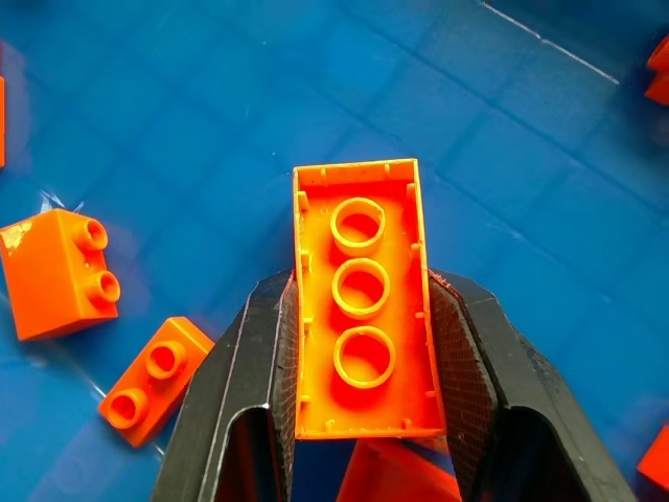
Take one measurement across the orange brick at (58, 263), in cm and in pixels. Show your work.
True span ≈ 3.2 cm
Opposite edges: (48, 211), (72, 331)
Apparent span = √((72 − 48)² + (331 − 211)²) = 122 px
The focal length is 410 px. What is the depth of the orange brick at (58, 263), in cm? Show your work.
Distance from the camera = focal length × true span ÷ apparent span = 410 × 3.2 ÷ 122 = 10.8 cm
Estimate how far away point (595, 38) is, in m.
0.115
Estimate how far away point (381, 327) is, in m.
0.092
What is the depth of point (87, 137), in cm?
12.7
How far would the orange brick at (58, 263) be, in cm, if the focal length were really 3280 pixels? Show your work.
Distance from the camera = focal length × true span ÷ apparent span = 3280 × 3.2 ÷ 122 = 86.0 cm
